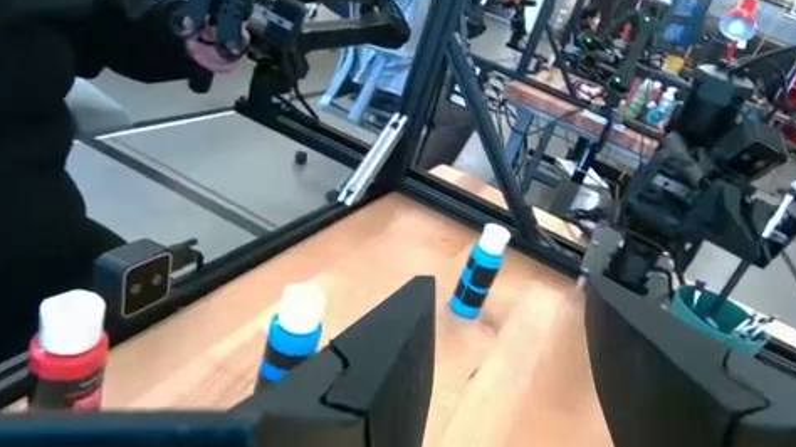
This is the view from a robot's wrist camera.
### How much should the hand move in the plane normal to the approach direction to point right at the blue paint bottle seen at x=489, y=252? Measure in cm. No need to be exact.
It's 1 centimeter to the right and 18 centimeters down in the gripper's frame.

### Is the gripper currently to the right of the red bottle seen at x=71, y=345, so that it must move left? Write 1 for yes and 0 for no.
1

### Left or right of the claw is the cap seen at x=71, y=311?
Left, as far as I can tell.

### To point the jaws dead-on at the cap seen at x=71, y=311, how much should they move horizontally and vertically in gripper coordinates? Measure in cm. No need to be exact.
Aligning the claw with the cap seen at x=71, y=311 in the gripper's own frame takes 21 centimeters left and 9 centimeters down.

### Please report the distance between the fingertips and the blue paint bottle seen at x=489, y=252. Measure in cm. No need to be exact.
About 44 centimeters.

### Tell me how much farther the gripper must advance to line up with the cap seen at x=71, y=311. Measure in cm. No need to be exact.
Something like 14 centimeters.

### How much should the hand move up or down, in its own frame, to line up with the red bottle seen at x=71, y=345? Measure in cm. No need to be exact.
The up/down move of the end effector in its own frame that lines it up with the red bottle seen at x=71, y=345 is 11 centimeters down.

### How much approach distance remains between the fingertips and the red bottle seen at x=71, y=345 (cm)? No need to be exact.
14 centimeters.

